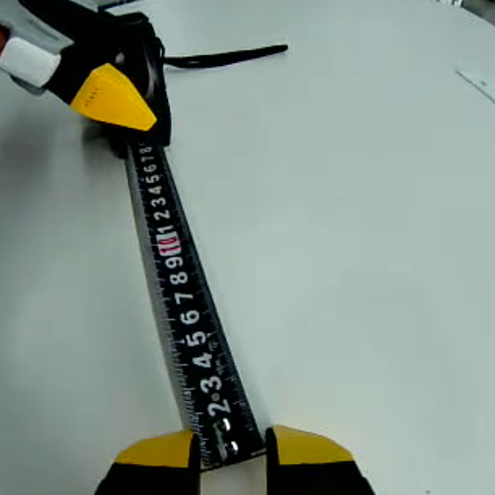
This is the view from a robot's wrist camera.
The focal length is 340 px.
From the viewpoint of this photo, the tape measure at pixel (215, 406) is 0.12 m away.
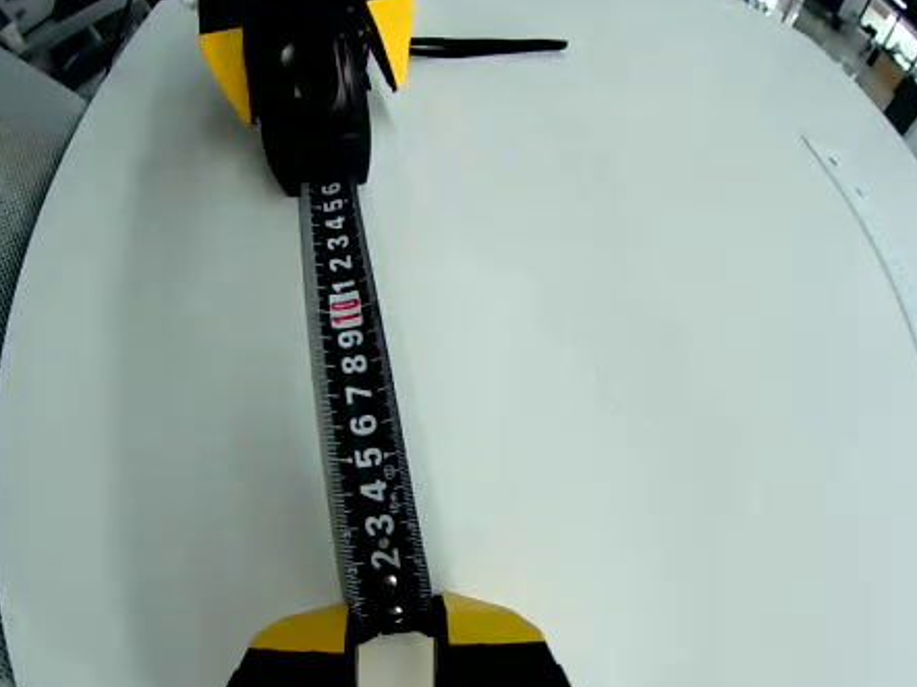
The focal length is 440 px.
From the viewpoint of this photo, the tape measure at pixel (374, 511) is 0.12 m away.
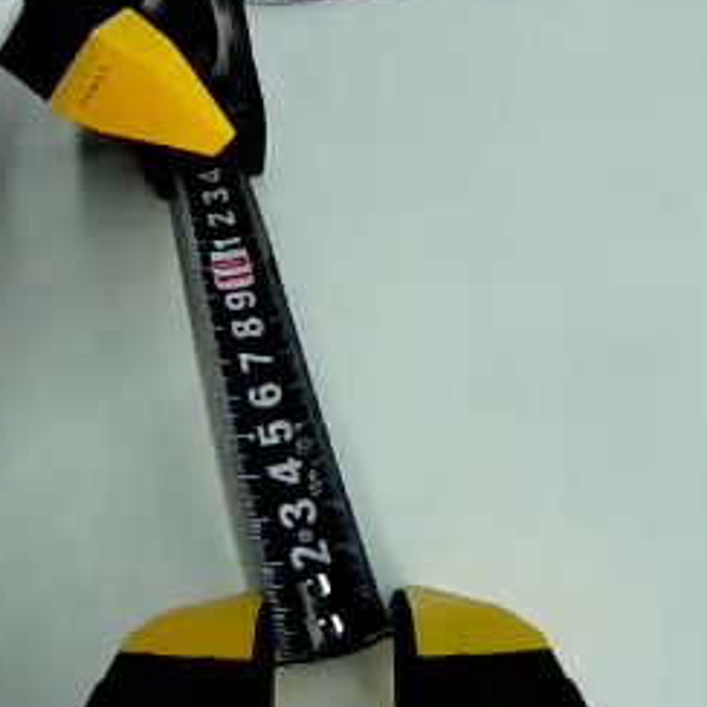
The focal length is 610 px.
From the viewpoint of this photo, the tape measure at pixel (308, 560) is 0.12 m away.
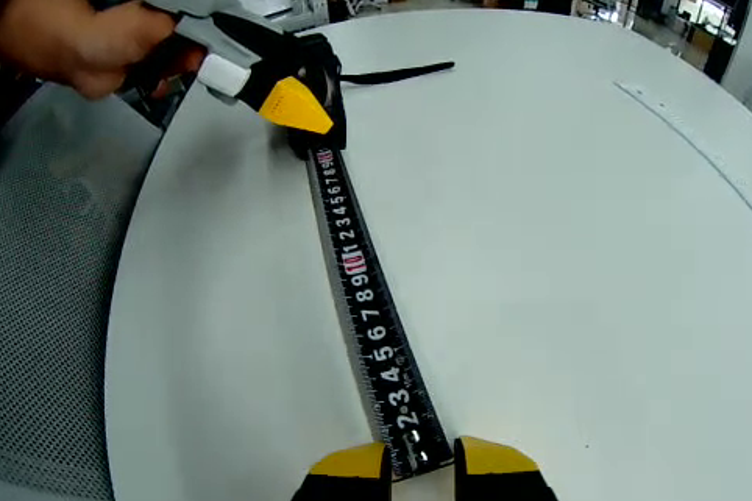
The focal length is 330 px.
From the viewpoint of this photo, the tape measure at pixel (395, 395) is 0.12 m away.
